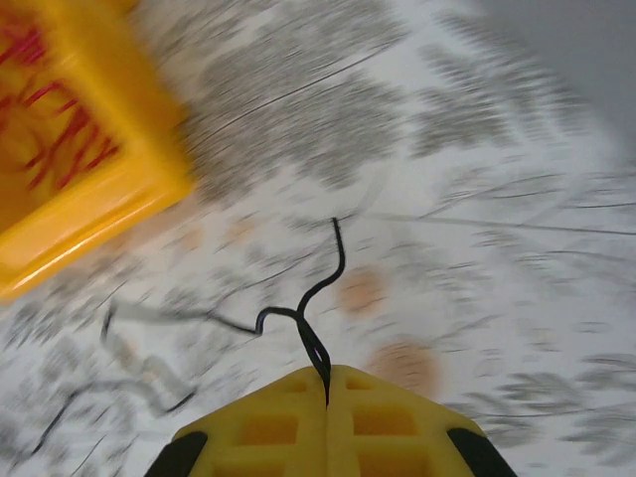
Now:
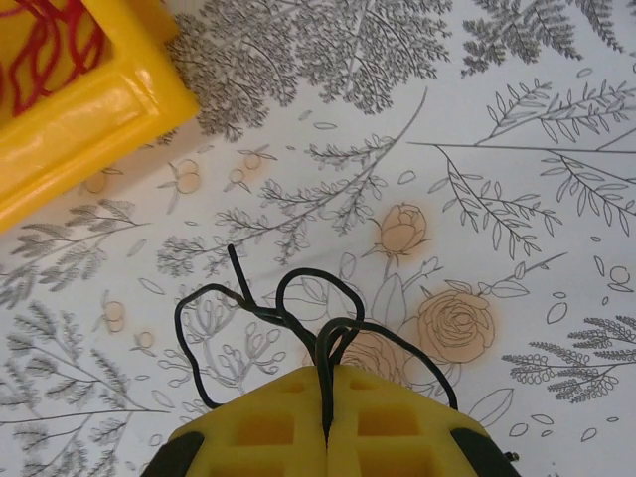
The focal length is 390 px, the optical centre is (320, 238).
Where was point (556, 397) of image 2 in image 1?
hidden
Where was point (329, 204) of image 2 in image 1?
[299, 265]
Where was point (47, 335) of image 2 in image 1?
[72, 366]
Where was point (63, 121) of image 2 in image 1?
[87, 202]
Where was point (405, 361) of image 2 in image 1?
hidden
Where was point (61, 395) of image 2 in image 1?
[81, 418]
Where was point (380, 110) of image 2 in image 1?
[343, 187]
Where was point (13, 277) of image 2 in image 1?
[45, 318]
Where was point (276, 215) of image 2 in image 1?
[257, 273]
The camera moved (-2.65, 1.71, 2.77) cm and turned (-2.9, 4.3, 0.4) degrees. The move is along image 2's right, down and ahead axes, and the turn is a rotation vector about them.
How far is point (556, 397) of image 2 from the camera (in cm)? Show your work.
Match in image 1: hidden, so can't triangulate
Depth by eye ≈ 13.0 cm
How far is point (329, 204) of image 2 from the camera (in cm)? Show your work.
Match in image 1: (299, 265)
Lens distortion: small
Without the rotation = (299, 265) rotated by (2.9, -4.3, -0.4) degrees = (270, 246)
Shift in x = 270 - 329 = -59 px
Pixels from centre = 270 - 320 = -50 px
Depth = (focal length * move right - pixels from centre * move ahead) / shift = (390 * (-2.65) - (-50) * 2.77) / (-59) = (-1033.5 - (-138.5)) / (-59) = -895 / (-59) = 15.2 cm
